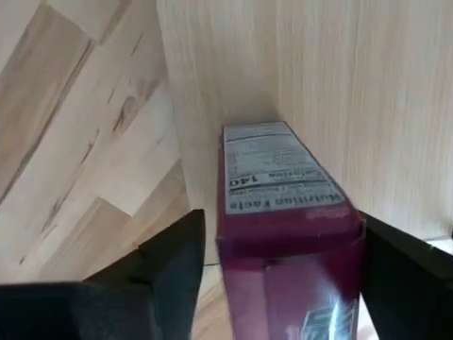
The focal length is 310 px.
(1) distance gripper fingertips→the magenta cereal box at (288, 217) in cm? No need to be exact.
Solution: 3 cm
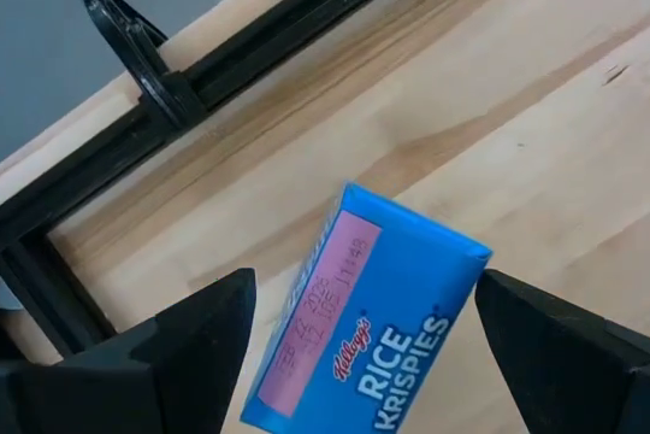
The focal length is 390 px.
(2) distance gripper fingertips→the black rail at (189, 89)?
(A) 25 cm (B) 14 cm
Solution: B
